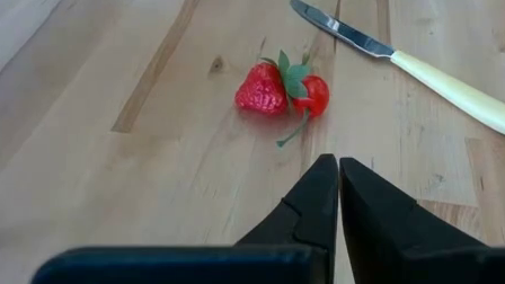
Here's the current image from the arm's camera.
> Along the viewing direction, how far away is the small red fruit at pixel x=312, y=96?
Approximately 8.9 inches.
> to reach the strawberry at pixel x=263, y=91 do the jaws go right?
No
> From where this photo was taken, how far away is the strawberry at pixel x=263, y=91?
8.7 inches, roughly.
